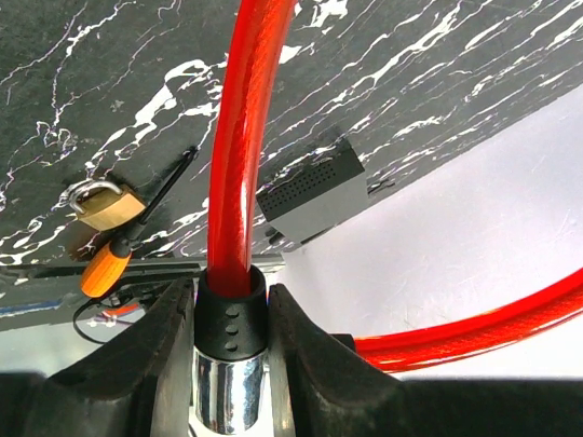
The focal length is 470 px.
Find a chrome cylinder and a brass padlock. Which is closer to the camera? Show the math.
Chrome cylinder: at (225, 380), depth ≈ 13.5 cm
Brass padlock: at (107, 206), depth ≈ 29.2 cm
Depths: 13.5 < 29.2
Answer: chrome cylinder
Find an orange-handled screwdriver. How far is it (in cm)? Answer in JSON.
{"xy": [107, 265], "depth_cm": 37.7}
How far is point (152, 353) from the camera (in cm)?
8.5
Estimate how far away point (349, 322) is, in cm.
76.2
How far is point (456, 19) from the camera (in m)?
0.29
